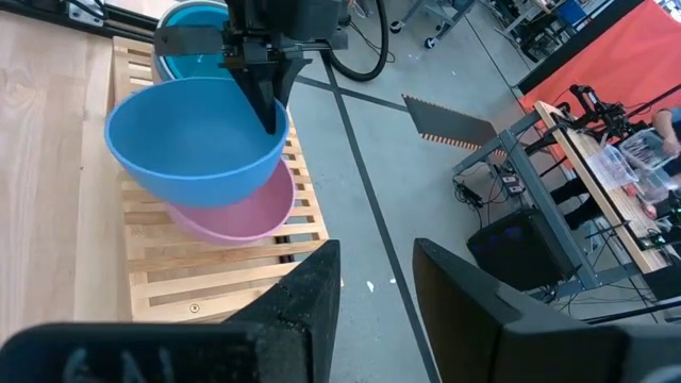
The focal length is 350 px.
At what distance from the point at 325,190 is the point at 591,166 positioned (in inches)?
63.20

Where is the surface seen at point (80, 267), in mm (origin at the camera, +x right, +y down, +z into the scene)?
(-352, 99, 456)

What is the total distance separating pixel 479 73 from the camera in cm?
435.9

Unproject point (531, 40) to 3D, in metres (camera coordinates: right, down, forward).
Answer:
(3.190, -2.578, 5.741)

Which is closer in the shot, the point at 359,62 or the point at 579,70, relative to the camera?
the point at 359,62

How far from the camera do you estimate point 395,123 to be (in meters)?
2.715

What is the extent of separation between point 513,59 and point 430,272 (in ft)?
21.208

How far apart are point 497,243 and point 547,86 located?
3164 mm

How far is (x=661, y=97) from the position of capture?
2382mm

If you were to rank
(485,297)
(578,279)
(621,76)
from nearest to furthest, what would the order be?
(485,297)
(578,279)
(621,76)

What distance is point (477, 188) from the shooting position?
282.1 centimetres

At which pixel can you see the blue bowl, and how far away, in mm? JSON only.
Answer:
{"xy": [197, 144], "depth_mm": 372}

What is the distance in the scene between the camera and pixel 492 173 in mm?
2803

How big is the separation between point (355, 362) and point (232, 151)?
1408 millimetres

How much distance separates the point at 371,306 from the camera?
1734 mm

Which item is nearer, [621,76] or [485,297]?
[485,297]

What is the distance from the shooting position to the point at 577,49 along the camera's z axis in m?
4.107

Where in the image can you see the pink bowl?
(239, 213)

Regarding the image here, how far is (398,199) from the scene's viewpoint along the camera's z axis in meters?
2.275
